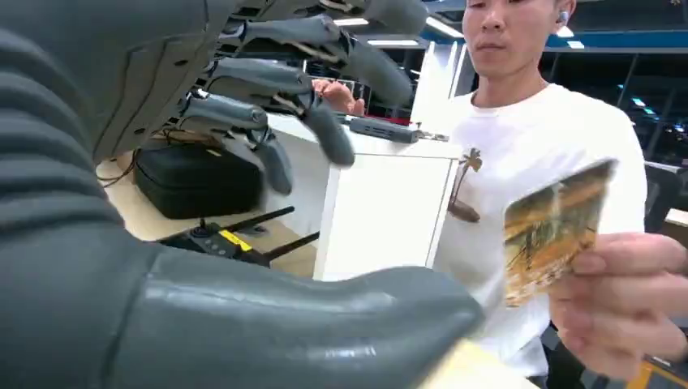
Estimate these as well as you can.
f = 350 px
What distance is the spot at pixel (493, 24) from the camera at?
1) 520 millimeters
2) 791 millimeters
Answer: 1
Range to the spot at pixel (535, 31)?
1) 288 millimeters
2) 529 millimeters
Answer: 2
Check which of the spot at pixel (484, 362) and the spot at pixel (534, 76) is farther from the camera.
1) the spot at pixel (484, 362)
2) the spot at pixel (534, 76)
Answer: 2
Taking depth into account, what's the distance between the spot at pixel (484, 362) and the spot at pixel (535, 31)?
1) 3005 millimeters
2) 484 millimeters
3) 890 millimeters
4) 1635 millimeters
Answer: 2
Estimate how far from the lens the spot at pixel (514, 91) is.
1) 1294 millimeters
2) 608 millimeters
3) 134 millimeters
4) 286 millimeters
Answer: 2
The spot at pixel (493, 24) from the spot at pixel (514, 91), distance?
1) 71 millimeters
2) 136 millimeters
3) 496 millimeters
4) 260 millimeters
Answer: 2
